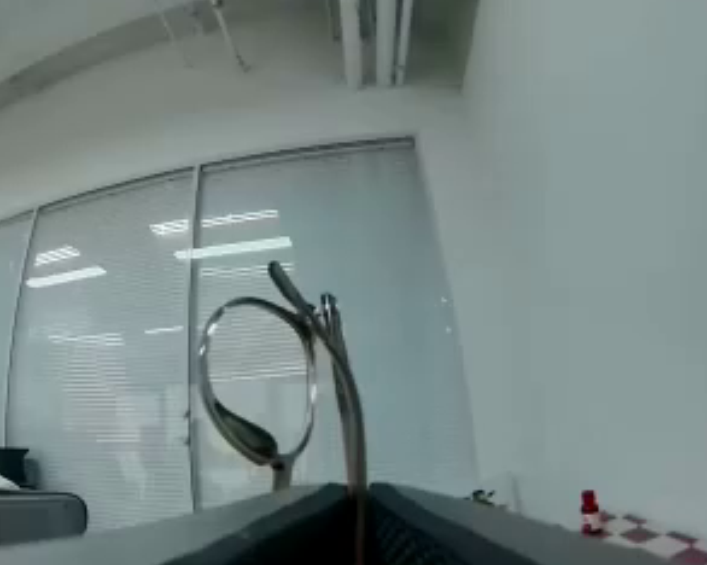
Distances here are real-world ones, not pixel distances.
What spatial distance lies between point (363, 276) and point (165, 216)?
99.5 cm

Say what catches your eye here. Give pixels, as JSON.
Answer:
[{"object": "glasses", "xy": [256, 387]}]

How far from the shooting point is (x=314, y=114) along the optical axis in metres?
1.75

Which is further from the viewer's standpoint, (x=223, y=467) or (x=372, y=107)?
(x=372, y=107)

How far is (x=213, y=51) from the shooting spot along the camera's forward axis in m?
1.99

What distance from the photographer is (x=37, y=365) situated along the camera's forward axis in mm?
1407

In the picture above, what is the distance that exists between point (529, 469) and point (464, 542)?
1381mm

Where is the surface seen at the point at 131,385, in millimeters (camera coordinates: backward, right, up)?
(-1361, -935, -422)

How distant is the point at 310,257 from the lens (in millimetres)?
1521

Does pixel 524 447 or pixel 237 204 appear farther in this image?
pixel 237 204

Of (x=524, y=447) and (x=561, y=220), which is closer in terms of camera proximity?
(x=561, y=220)

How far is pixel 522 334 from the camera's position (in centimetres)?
126.4

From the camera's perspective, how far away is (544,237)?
43.65 inches

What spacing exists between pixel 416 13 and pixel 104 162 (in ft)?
6.48

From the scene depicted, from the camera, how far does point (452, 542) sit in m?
0.07

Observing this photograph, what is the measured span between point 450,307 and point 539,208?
1.674ft

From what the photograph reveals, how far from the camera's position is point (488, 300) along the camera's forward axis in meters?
1.38

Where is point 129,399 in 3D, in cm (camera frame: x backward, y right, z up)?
(-134.1, -94.1, -48.0)
